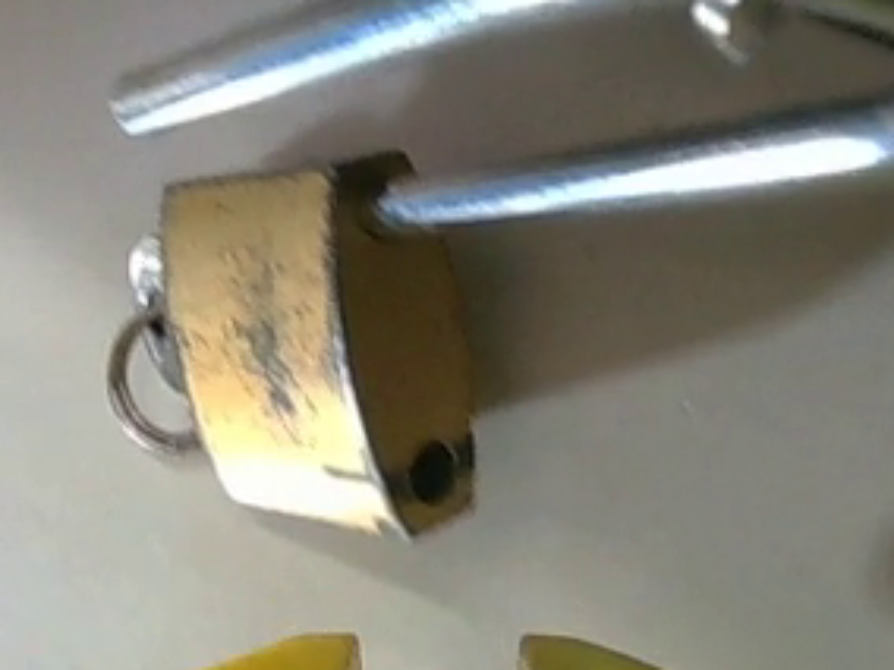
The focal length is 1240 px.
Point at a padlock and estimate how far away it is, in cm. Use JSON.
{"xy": [319, 353], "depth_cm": 9.3}
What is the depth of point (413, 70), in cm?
11.5
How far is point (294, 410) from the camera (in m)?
0.10
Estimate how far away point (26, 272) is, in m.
0.14
